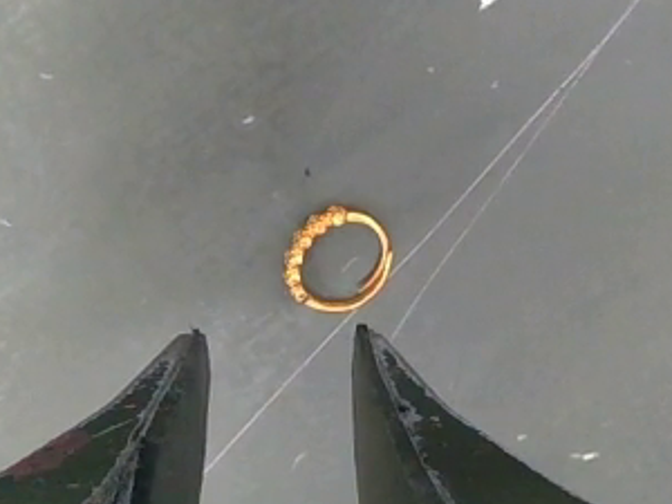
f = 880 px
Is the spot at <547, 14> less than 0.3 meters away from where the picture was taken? Yep
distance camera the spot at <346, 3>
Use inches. 6.3 inches
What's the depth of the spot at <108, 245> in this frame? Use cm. 16.7 centimeters
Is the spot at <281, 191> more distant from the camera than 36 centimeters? Nope
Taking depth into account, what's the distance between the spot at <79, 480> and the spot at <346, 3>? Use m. 0.105 meters
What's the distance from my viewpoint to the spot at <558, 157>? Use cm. 18.3 centimeters
